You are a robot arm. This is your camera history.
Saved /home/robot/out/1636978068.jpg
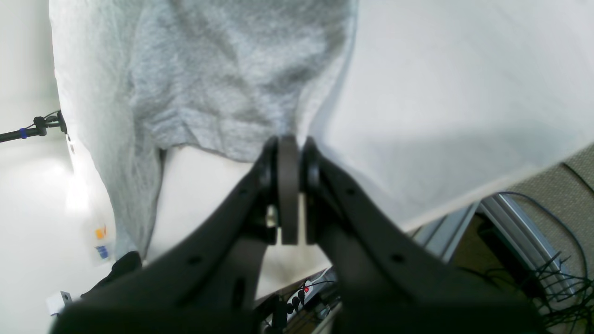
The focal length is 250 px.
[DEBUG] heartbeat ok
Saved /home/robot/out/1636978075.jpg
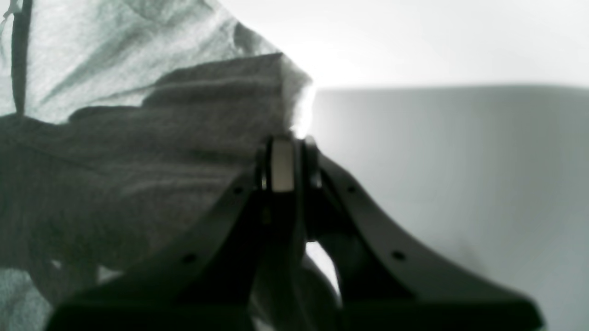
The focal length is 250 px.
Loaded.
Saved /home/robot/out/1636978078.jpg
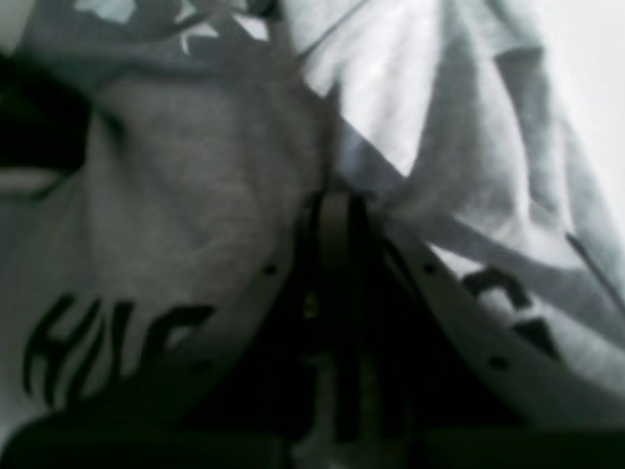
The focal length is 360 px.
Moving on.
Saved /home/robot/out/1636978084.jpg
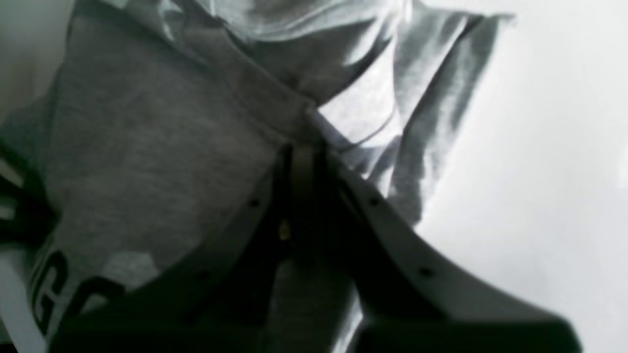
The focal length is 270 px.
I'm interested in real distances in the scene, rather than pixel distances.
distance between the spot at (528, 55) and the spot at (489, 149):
0.054 metres
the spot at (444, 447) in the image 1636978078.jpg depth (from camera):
0.038 metres
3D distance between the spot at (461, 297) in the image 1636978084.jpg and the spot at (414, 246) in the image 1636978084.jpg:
0.016 metres
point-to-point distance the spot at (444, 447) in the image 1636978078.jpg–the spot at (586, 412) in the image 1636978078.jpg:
0.024 metres
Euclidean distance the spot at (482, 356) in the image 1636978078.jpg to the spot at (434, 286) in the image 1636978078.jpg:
0.020 metres
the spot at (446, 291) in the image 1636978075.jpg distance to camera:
0.049 metres
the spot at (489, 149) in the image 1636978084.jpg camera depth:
0.142 metres
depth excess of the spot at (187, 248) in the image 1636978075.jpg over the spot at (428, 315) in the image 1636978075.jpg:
0.021 metres
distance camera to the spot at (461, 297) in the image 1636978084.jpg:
0.052 metres
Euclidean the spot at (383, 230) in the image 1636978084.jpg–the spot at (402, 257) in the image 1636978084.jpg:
0.010 metres
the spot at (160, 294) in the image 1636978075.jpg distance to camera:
0.048 metres
